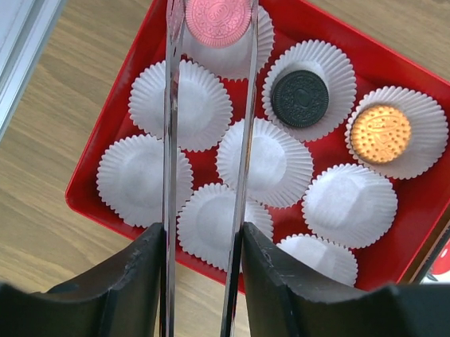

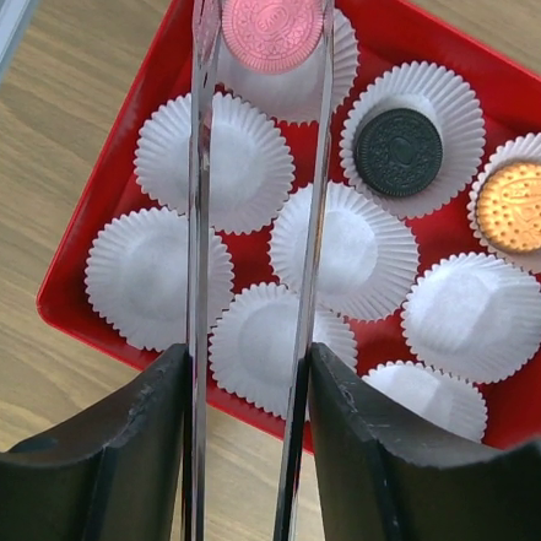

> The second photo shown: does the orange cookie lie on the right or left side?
right
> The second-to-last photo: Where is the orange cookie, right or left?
right
